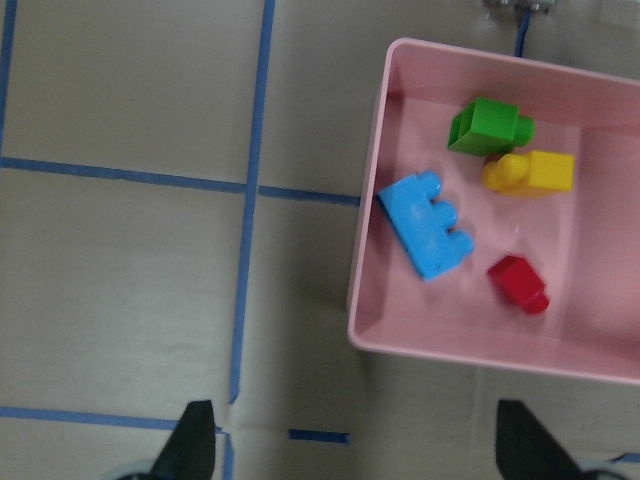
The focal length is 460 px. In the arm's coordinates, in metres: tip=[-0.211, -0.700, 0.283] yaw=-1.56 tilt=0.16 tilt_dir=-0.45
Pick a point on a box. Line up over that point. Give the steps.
Box: pixel (578, 235)
Spot straight below the gripper: (317, 309)
Offset right in the image ≈ 0.263 m
Offset up in the image ≈ 0.067 m
Image right, in the arm's axes = (cos(yaw), sin(yaw)) = (cos(-1.56), sin(-1.56)) = (0.011, -1.000)
Image up, in the arm's axes = (-sin(yaw), cos(yaw)) = (1.000, 0.011)
Move = offset right · image right + offset up · image up = 0.263 · (0.011, -1.000) + 0.067 · (1.000, 0.011) = (0.070, -0.262) m
Goal = tip + move = (-0.211, -0.700) + (0.070, -0.262) = (-0.141, -0.962) m
Length of the move = √(0.070² + (-0.262)²) = 0.271 m
Lined up already (within 0.02 m)? 0.271 ≥ 0.02, so no
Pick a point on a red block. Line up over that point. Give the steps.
Red block: pixel (512, 274)
Spot straight below the gripper: (317, 309)
Offset right in the image ≈ 0.177 m
Offset up in the image ≈ 0.032 m
Image right, in the arm's axes = (cos(yaw), sin(yaw)) = (cos(-1.56), sin(-1.56)) = (0.011, -1.000)
Image up, in the arm's axes = (-sin(yaw), cos(yaw)) = (1.000, 0.011)
Move = offset right · image right + offset up · image up = 0.177 · (0.011, -1.000) + 0.032 · (1.000, 0.011) = (0.034, -0.177) m
Goal = tip + move = (-0.211, -0.700) + (0.034, -0.177) = (-0.177, -0.877) m
Length of the move = √(0.034² + (-0.177)²) = 0.180 m
Lined up already (within 0.02 m)? 0.180 ≥ 0.02, so no
